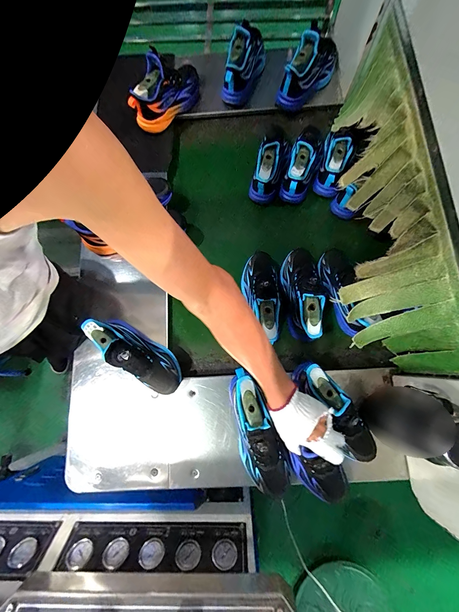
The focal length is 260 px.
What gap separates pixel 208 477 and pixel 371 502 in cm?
108.6

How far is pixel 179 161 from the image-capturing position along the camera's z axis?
81.7 centimetres

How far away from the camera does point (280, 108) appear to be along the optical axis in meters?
0.764

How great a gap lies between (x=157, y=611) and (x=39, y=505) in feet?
1.690

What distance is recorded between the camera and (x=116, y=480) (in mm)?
578

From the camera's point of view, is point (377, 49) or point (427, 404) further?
point (377, 49)

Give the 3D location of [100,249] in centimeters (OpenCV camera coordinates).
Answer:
(-32.9, -14.6, 66.0)

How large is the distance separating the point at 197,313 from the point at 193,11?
1.349 metres

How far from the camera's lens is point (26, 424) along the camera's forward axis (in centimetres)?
128.6

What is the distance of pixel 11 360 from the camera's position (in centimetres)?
122.9

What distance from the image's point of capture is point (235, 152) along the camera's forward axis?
2.553ft

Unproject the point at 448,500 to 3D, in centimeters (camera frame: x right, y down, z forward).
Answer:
(38.9, 34.5, 45.8)

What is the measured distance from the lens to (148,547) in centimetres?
57.6

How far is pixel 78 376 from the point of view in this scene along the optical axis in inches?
25.03

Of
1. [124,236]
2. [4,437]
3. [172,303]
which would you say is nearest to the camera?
[124,236]

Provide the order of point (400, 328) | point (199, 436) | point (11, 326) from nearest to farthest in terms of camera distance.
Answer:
1. point (11, 326)
2. point (400, 328)
3. point (199, 436)

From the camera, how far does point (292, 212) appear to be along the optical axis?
737 millimetres

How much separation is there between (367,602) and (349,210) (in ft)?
4.996

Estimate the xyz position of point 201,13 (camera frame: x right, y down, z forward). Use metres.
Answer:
(-0.113, -1.176, 1.038)

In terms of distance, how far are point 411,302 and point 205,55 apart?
1230 mm

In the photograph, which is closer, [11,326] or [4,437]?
[11,326]

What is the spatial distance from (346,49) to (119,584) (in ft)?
4.259
